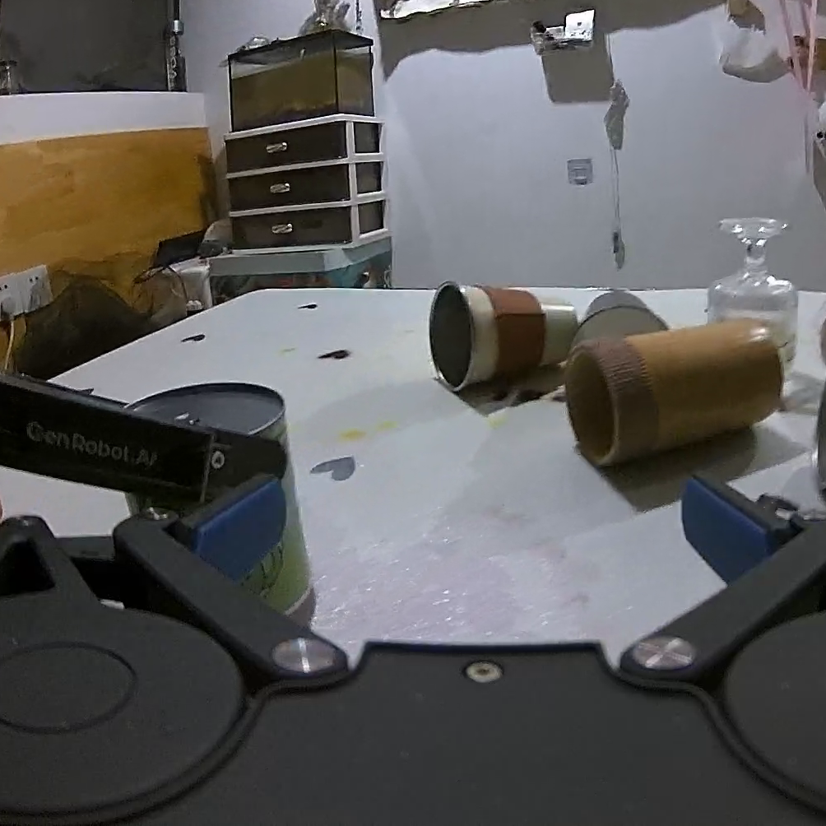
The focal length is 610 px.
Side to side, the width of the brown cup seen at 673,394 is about 6.7 cm.
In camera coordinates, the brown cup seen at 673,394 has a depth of 31.6 cm.
